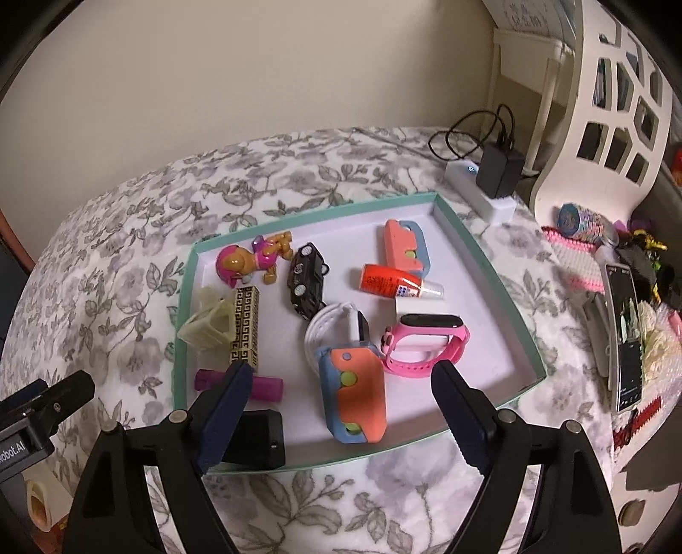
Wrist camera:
(1) Can the hand, opened 4.8 centimetres, get around the black toy car?
Solution: Yes
(2) The white tray — depth? In centimeters, please.
Solution: 19.1
(3) How much distance lies between the white tray seen at x=501, y=362 and the floral blanket seen at x=200, y=199, point to point? In centimeters, please.
Solution: 45.4
